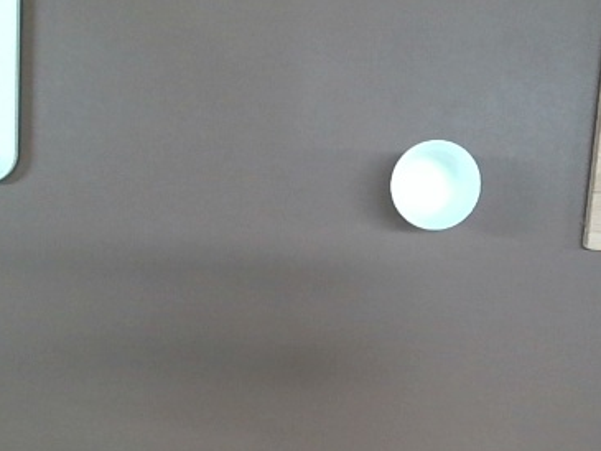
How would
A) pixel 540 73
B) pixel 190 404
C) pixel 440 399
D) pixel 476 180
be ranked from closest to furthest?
pixel 476 180 → pixel 540 73 → pixel 440 399 → pixel 190 404

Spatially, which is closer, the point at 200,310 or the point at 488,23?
the point at 488,23

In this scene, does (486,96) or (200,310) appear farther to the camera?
(200,310)

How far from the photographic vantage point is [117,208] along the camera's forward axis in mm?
671

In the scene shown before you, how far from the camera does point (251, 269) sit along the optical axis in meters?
0.655

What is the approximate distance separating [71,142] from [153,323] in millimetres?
197

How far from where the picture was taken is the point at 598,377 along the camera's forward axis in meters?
0.608

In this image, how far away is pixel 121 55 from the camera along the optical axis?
2.158 feet

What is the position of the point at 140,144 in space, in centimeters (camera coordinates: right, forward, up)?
(-15.4, 66.2, 7.8)

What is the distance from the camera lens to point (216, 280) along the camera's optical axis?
0.661m

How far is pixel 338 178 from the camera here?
0.635 metres

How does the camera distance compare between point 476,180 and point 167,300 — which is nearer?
point 476,180

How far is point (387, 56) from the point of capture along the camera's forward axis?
0.619 metres

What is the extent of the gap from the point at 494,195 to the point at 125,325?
1.308 feet

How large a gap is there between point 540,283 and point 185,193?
1.202 ft

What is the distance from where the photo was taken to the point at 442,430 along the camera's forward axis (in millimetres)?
637

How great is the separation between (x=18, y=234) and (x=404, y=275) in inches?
15.51

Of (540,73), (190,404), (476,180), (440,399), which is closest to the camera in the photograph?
(476,180)

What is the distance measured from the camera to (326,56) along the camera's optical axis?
0.628m

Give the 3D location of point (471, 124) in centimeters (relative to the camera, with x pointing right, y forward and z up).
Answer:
(16.5, 61.1, 9.7)

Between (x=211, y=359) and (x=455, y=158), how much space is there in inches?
12.72

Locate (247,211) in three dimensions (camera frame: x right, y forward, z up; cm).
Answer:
(-5.1, 65.1, 1.3)

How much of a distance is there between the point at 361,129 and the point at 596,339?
1.041ft
